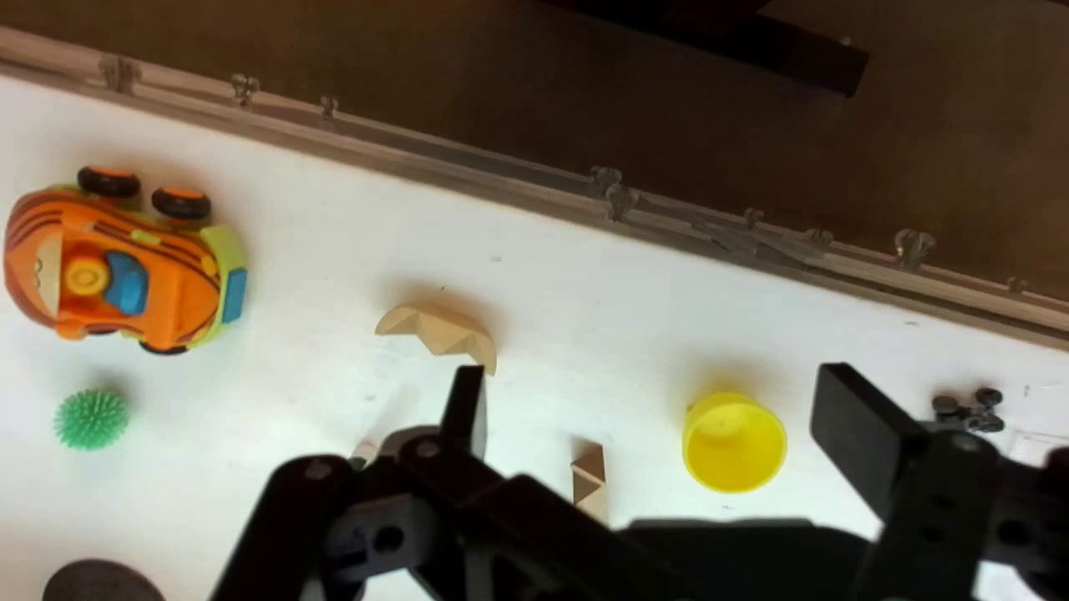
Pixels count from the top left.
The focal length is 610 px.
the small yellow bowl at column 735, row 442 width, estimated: 6 centimeters
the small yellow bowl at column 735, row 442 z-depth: 36 centimeters
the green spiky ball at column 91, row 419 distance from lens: 37 centimeters
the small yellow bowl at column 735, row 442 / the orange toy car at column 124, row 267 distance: 35 centimeters
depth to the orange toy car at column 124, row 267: 33 centimeters
